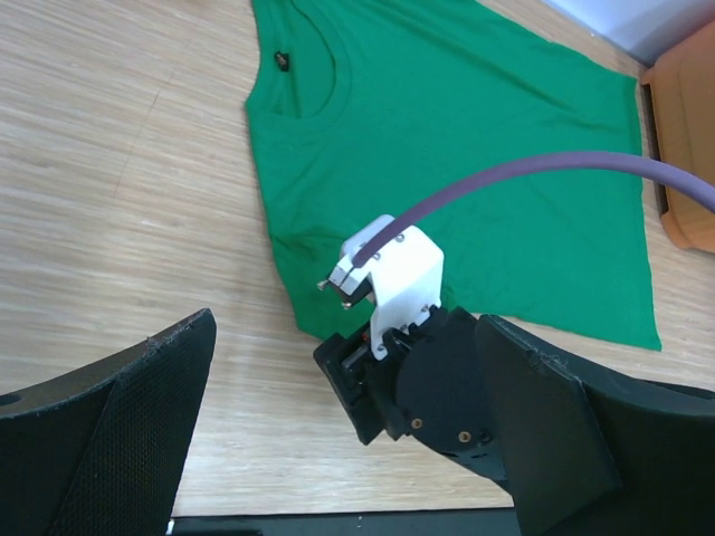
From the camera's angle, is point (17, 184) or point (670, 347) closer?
point (17, 184)

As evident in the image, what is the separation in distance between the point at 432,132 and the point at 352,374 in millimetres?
334

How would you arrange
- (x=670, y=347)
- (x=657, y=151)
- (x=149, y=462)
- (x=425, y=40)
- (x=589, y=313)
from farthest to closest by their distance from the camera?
(x=657, y=151) → (x=670, y=347) → (x=589, y=313) → (x=425, y=40) → (x=149, y=462)

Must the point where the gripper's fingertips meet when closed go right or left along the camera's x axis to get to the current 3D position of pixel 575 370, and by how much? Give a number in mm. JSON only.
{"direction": "right", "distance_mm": 50}

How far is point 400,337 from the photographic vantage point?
0.26 meters

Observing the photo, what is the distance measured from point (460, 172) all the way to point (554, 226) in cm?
15.8

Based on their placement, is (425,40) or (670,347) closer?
(425,40)

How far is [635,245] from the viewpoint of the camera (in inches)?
25.21

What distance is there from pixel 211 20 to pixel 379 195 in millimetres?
229

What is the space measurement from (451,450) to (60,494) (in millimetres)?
145

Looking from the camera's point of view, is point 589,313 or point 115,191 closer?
point 115,191

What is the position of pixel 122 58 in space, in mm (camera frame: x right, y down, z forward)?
(-199, -178, 365)

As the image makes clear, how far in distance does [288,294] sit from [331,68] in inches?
9.57

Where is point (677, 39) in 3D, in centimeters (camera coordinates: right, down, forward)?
(53.3, -38.6, 72.5)

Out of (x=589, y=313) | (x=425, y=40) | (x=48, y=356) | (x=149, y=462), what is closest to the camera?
(x=149, y=462)

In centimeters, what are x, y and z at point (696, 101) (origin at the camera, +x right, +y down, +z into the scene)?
(50.6, -25.4, 64.9)

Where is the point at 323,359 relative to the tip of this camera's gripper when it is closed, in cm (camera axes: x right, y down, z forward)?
(-1.8, 3.7, 12.3)

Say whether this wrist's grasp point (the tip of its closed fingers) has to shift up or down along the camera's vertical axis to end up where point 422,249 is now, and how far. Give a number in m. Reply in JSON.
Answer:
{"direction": "up", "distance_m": 0.030}

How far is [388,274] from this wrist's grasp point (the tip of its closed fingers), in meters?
0.10

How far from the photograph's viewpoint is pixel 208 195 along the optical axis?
0.38m

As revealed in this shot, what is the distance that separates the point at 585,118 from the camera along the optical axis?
25.32 inches

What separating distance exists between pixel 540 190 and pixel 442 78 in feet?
0.62

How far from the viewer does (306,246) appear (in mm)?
404

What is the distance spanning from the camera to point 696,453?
0.06 metres

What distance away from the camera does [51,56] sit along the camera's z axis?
13.44 inches

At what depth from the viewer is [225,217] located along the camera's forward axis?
37.9cm

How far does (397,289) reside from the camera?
0.795 ft
